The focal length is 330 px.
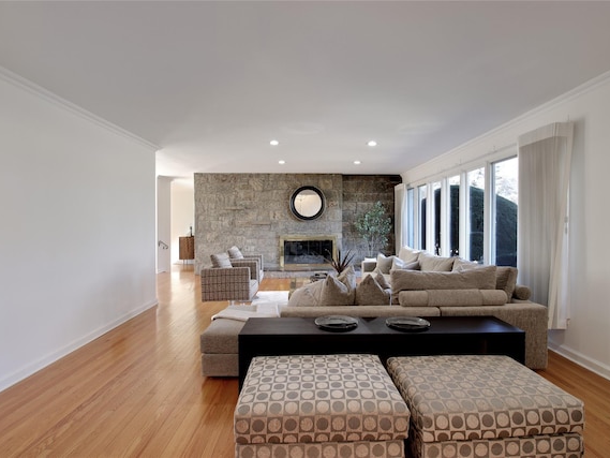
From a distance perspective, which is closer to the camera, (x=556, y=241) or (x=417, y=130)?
(x=556, y=241)

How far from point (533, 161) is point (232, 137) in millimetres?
3743

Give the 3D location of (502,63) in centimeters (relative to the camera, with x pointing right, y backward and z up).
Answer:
(152, -250, 127)

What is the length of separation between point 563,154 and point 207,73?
132 inches

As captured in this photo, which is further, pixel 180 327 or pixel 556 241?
pixel 180 327

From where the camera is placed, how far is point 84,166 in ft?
12.2

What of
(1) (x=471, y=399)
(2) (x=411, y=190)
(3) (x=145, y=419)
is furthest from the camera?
(2) (x=411, y=190)

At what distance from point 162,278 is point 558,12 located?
8283mm

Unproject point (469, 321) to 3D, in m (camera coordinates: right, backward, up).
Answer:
(1.26, -2.49, -0.71)

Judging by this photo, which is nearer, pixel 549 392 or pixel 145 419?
pixel 549 392

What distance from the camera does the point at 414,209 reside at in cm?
767

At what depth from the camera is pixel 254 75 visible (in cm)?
273

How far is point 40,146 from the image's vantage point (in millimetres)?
3116

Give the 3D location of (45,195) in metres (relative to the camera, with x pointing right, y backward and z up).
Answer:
(-2.43, -3.16, 0.31)

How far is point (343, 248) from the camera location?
8672 millimetres

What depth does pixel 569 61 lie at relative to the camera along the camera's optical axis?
247cm

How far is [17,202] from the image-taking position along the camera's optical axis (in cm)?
286

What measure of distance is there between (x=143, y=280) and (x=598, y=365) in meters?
5.45

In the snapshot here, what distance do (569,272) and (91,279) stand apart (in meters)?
5.03

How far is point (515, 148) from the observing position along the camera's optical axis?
400 centimetres

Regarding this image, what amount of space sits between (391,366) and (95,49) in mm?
2942

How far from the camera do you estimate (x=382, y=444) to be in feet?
5.24

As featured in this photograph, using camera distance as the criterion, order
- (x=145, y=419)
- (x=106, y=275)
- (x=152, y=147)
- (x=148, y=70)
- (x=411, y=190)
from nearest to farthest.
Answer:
(x=145, y=419) → (x=148, y=70) → (x=106, y=275) → (x=152, y=147) → (x=411, y=190)
